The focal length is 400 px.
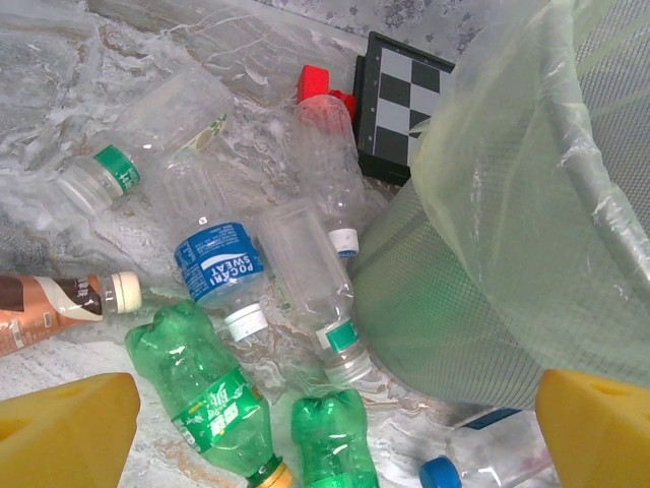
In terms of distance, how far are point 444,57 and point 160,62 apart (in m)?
0.398

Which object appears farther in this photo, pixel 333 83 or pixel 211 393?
pixel 333 83

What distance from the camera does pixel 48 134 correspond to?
14.11 inches

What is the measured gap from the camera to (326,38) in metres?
0.517

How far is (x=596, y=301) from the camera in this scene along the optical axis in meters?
0.143

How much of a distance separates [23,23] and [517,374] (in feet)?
1.720

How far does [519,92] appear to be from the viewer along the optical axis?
0.159 metres

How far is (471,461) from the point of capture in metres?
0.371

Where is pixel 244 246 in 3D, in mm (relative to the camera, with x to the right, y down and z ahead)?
(-69, 2, 322)

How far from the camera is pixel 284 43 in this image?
490mm

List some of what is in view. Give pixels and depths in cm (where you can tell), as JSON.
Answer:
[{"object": "blue-labelled clear bottle", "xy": [218, 266]}, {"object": "bin", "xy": [488, 254], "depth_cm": 18.6}]

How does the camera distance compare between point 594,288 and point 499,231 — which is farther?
point 499,231

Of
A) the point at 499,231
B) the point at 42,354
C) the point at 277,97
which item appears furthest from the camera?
the point at 277,97

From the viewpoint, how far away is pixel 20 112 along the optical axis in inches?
14.08

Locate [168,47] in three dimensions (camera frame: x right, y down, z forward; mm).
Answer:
(-177, -216, 433)

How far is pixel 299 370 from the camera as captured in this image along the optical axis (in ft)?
1.182

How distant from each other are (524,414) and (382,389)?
0.146 meters

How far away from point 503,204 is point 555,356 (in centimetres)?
7.5
